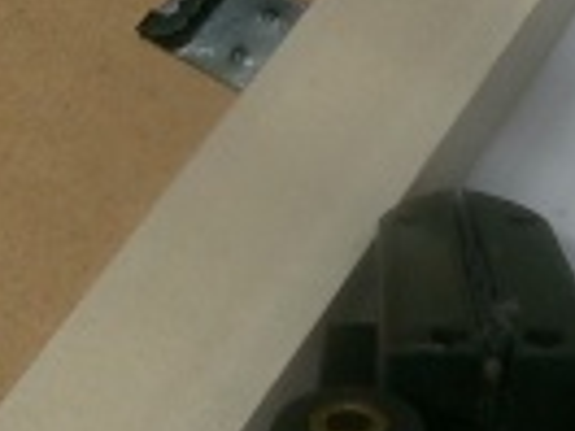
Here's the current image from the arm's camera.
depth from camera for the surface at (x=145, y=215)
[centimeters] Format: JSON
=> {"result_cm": 12.1}
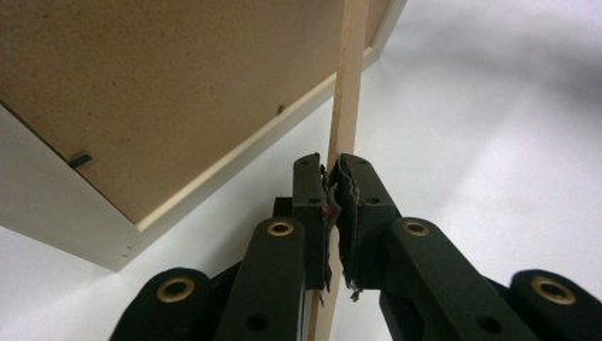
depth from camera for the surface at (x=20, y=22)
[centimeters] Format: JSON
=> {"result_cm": 7.1}
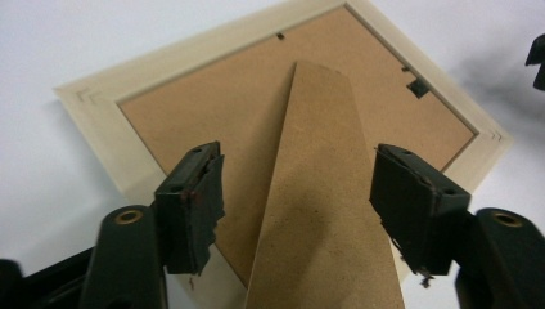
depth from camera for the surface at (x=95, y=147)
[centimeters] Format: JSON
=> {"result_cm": 14.5}
